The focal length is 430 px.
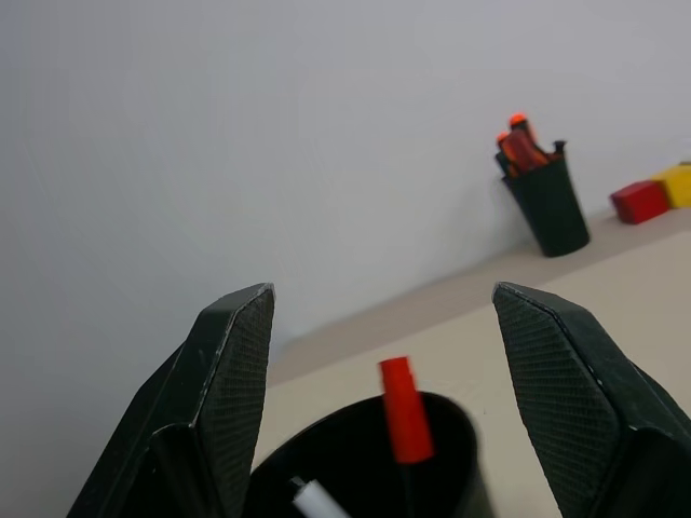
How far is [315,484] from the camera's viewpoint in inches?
6.48

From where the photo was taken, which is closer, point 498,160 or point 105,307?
point 498,160

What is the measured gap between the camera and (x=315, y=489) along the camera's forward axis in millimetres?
161

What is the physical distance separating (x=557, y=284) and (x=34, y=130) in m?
0.910

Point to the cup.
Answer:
(367,459)

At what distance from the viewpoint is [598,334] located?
0.071 metres

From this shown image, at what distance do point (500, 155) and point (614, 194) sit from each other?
0.510 ft

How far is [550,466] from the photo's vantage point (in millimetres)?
78

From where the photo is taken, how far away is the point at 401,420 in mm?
156

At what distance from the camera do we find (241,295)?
0.090 m

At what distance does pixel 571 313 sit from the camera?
0.248 ft

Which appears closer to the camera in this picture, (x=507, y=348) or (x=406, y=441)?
(x=507, y=348)

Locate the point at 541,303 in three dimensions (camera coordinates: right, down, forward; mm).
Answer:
(37, 8, 81)

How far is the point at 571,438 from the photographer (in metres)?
0.069

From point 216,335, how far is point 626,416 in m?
0.062

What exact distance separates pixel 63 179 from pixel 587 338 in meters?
0.933

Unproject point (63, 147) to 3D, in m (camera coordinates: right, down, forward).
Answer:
(-0.523, -0.212, 0.778)

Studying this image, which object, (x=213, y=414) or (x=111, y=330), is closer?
(x=213, y=414)
